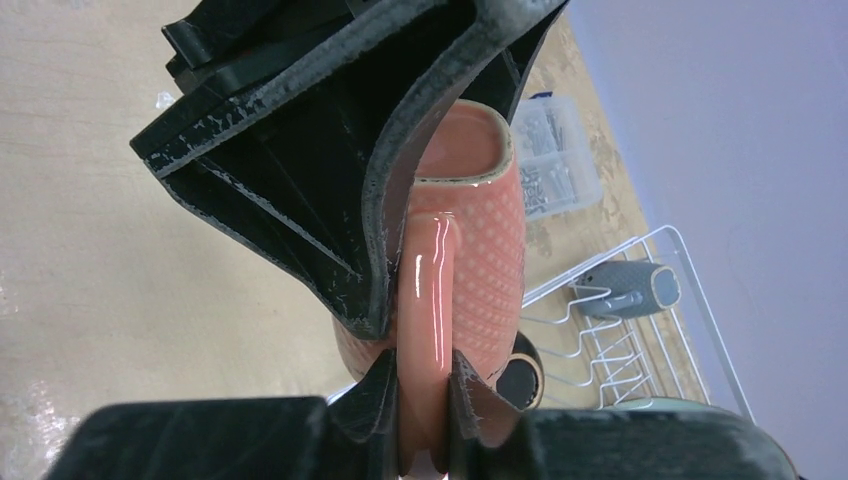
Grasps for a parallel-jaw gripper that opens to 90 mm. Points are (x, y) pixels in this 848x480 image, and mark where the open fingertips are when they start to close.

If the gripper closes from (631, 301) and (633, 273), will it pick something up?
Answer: No

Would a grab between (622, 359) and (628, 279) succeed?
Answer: No

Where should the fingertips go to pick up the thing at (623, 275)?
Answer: [[627, 326], [636, 250]]

